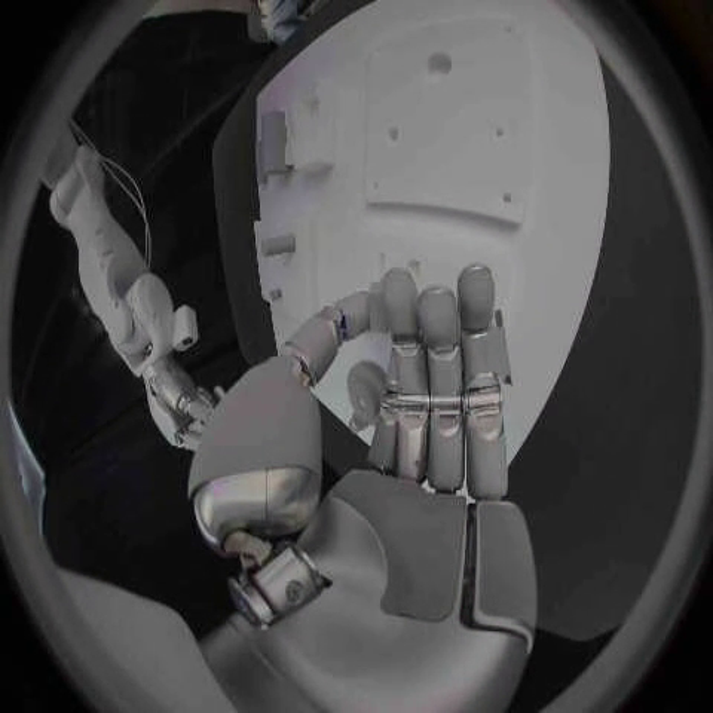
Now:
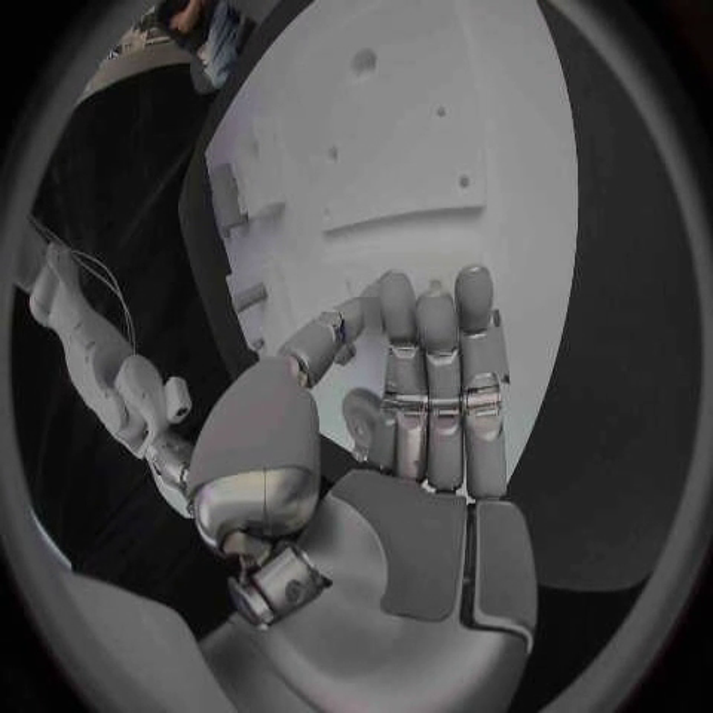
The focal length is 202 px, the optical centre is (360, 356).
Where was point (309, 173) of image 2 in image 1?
[365, 144]
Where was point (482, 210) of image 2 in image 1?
[518, 226]
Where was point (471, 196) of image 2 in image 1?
[511, 212]
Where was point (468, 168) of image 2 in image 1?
[513, 188]
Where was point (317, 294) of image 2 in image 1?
[347, 260]
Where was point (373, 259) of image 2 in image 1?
[412, 240]
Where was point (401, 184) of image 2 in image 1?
[451, 182]
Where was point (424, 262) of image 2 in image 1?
[458, 256]
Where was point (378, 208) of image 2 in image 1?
[425, 196]
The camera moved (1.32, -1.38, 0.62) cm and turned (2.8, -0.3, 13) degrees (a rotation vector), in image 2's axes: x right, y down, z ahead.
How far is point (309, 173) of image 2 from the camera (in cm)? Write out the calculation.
Same point in image 1: (365, 144)
Lens distortion: too large to triangulate
Depth ~ 12.6 cm
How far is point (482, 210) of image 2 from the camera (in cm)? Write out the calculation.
Same point in image 1: (518, 226)
Lens distortion: too large to triangulate
Depth ~ 8.5 cm
